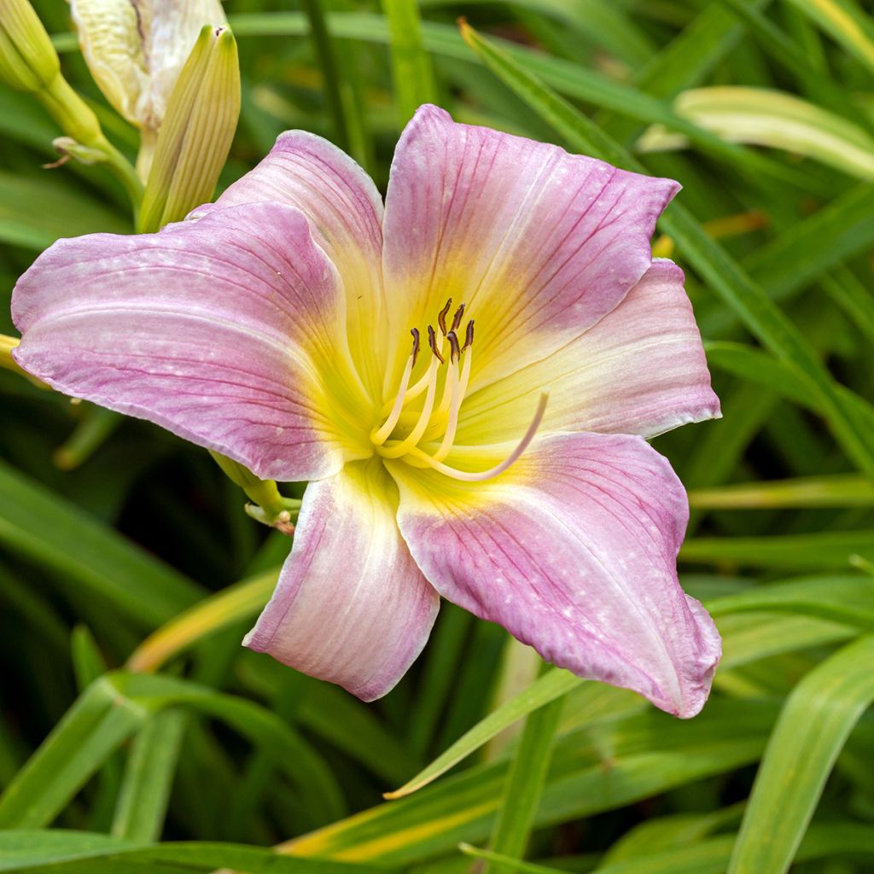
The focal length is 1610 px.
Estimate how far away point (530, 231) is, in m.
0.309
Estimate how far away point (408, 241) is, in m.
0.305
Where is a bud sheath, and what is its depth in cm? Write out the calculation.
Location: (195, 131)
Opposite edges: (156, 229), (226, 28)
Size in the image = √((226 − 156)² + (229 − 28)²) = 213 px
True size ≈ 4.0 cm
Depth = focal length × true size ÷ size in the image = 1610 × 4.0 ÷ 213 = 30.2 cm
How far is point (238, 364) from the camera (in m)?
0.272
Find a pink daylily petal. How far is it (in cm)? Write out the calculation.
Location: (201, 335)
Opposite edges: (20, 280), (351, 382)
Size in the image = √((351 − 20)² + (382 − 280)²) = 346 px
True size ≈ 5.8 cm
Depth = focal length × true size ÷ size in the image = 1610 × 5.8 ÷ 346 = 27.0 cm
